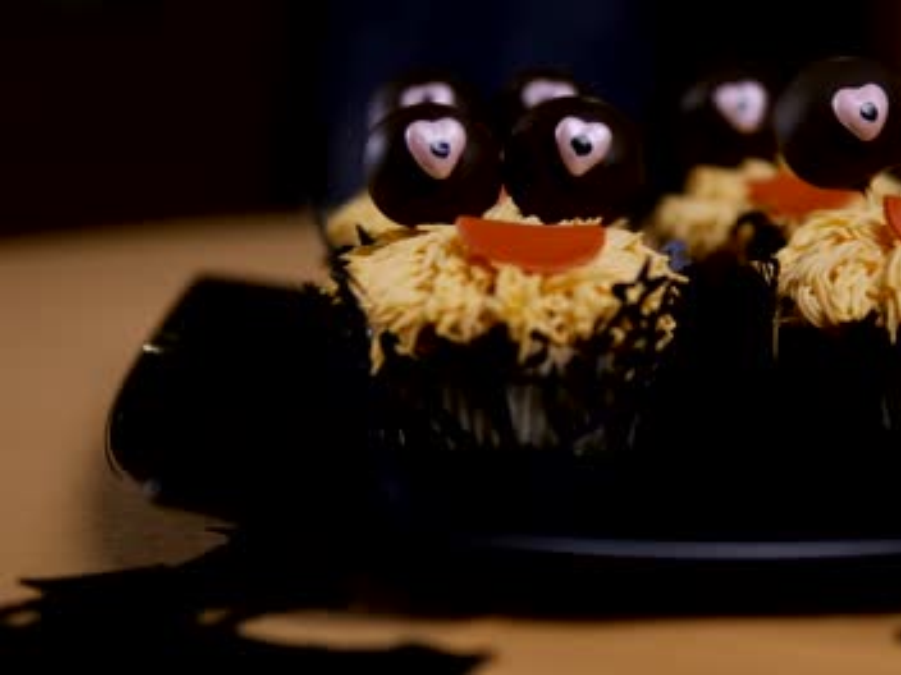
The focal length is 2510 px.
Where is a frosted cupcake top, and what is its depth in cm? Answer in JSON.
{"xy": [510, 236], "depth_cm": 51.4}
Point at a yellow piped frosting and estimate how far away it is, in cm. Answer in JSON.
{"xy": [500, 292], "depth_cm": 50.2}
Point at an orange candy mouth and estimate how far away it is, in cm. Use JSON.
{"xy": [531, 244], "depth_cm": 51.3}
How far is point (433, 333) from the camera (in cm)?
50.3
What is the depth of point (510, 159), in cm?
52.0
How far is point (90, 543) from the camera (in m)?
0.516
